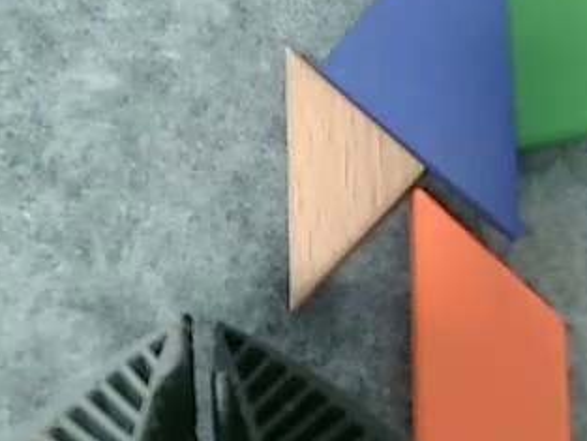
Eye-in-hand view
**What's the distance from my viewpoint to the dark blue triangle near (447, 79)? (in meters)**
0.137 m

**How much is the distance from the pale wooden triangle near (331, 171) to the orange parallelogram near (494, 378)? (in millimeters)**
40 mm

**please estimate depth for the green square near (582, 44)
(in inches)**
5.7 in

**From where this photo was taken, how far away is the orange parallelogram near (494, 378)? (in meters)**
0.129 m

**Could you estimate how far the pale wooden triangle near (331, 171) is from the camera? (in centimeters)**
13.6 cm

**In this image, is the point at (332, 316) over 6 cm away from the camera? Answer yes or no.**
Yes

